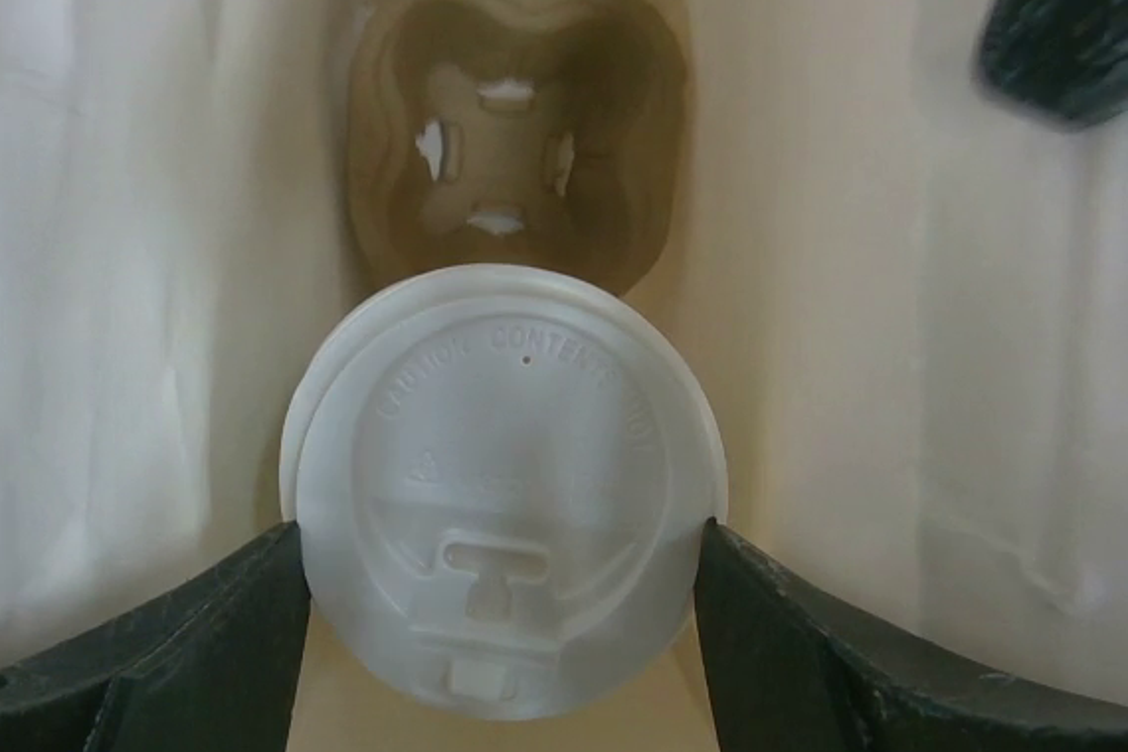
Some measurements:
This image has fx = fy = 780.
> How wide is the takeout coffee at pixel column 505, row 483 from the gripper's point of view (inches)? Format: JSON
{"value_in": 3.0}
> How far off is the takeout coffee at pixel column 505, row 483 from whoever took this picture (inches)? Format: JSON
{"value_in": 5.6}
